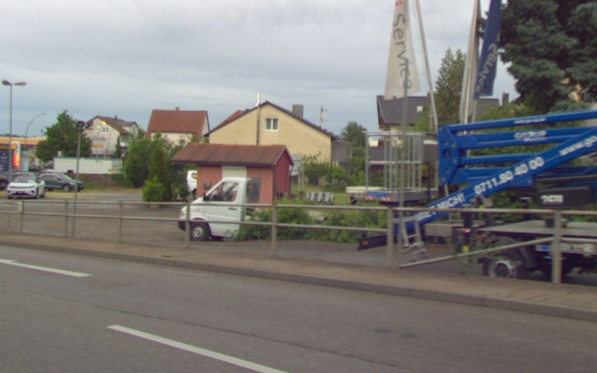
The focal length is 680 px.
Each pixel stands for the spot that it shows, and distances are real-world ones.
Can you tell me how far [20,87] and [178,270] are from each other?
44.1 m

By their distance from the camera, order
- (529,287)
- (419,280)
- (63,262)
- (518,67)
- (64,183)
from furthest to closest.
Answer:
(64,183)
(518,67)
(63,262)
(419,280)
(529,287)

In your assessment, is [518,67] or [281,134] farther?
[281,134]

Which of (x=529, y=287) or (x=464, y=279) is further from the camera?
(x=464, y=279)

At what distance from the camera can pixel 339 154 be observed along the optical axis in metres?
64.9

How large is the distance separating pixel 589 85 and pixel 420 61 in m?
4.06

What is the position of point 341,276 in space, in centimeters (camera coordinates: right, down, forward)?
(61, 120, 939)

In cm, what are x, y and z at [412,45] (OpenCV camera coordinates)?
(292, -347, 1705)

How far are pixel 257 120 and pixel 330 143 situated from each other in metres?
7.39

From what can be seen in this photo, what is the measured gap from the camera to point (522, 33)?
52.5 ft

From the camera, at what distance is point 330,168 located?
61.4 meters

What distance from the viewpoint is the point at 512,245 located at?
340 inches

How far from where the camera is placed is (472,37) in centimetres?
1788

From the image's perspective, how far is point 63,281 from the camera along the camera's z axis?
33.6 ft

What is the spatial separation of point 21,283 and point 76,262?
274 cm

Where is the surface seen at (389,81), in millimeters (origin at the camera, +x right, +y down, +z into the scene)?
(2340, -2615, 17288)

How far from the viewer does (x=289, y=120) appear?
2548 inches

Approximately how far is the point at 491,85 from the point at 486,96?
0.91 feet

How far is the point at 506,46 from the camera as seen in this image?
16.6 meters

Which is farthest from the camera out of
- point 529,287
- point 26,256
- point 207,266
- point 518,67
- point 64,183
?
point 64,183

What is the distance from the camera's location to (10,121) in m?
50.6

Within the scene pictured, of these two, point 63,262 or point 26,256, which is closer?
point 63,262

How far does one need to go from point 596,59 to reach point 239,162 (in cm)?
2134
